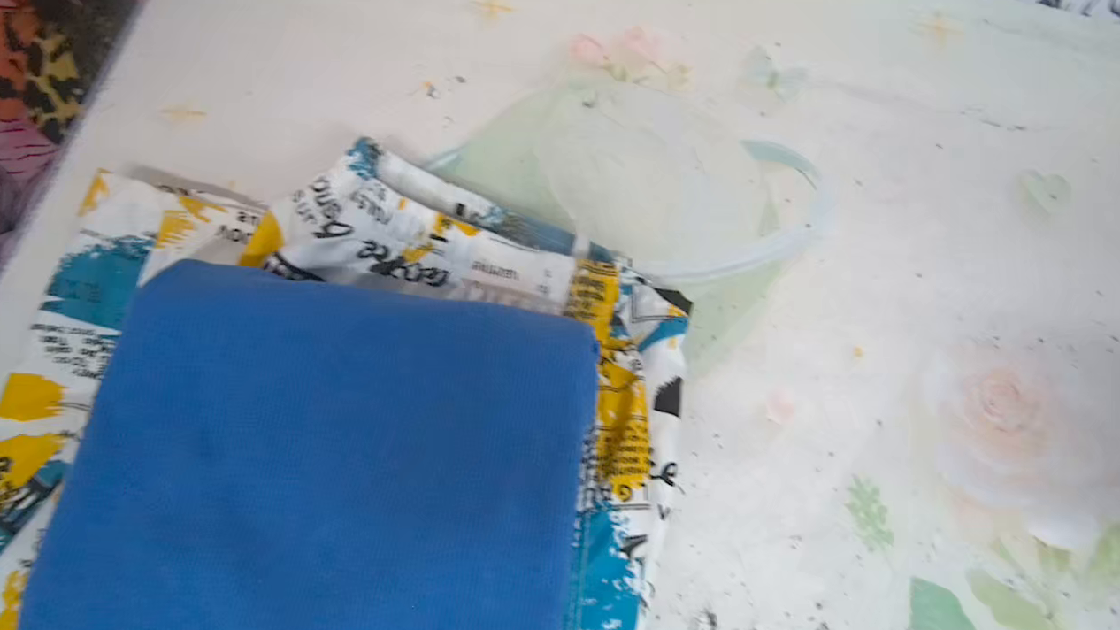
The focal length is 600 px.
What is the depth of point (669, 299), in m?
0.307
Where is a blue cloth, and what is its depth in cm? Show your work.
Position in the image: (322, 488)
Endpoints: (61, 497), (570, 573)
Size in the image = sqrt((570 - 61)^2 + (573 - 497)^2) = 515 px
Real size ≈ 18.4 cm
Depth = focal length * real size / size in the image = 600 * 18.4 / 515 = 21.4 cm
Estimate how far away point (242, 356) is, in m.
0.231
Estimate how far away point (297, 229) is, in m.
0.280
